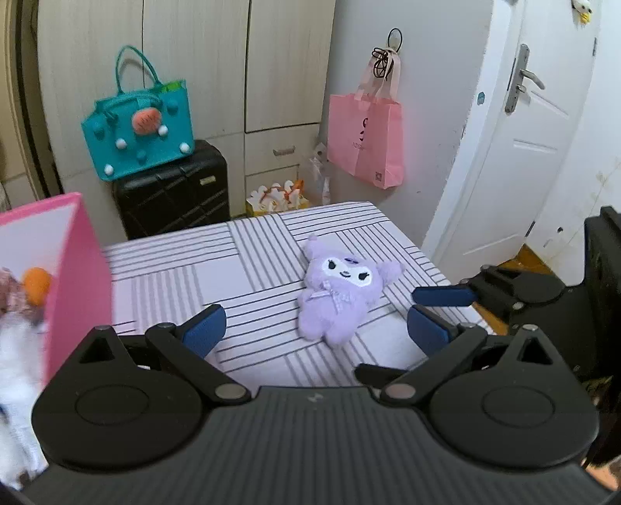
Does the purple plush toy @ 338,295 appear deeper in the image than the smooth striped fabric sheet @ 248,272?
No
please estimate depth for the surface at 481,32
46.5 cm
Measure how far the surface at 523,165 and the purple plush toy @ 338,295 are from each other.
101.3 cm
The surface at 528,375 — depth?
5.3 cm
